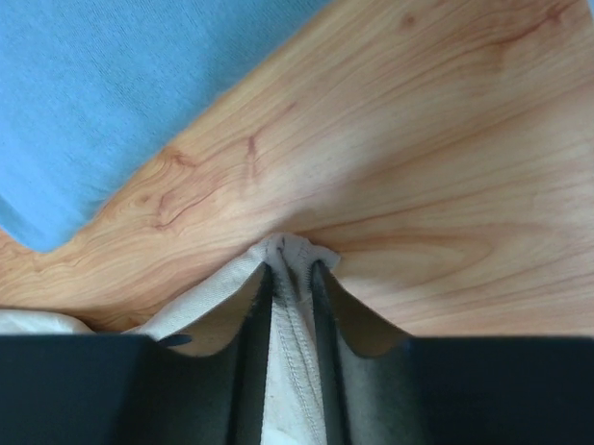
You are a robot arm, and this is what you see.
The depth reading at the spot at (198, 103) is 4.2 in.
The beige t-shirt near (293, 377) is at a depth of 6.5 in.
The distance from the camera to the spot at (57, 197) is 6.0 in.
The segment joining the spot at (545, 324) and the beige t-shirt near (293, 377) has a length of 4.0 in.
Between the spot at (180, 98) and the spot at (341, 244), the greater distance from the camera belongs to the spot at (341, 244).
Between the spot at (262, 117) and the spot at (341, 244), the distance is 2.2 in.
